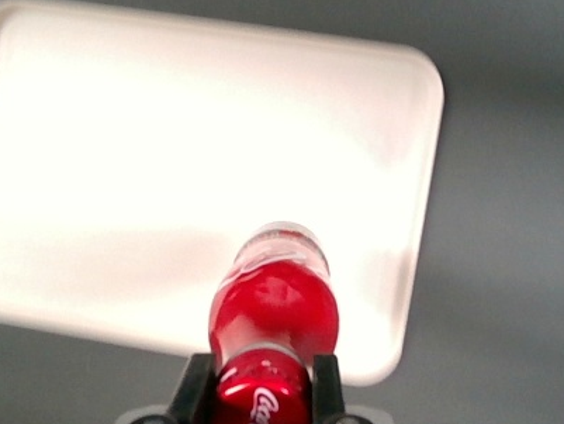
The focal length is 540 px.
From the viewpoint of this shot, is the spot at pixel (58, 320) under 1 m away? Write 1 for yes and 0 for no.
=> 1
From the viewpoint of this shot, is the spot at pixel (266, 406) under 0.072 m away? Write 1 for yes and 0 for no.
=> 0
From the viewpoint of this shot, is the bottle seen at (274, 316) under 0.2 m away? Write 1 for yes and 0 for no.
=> 1
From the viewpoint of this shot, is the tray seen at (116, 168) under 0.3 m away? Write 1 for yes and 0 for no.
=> 0
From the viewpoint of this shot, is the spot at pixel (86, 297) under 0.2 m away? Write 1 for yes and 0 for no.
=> 0
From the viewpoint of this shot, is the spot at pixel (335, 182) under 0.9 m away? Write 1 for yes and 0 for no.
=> 1
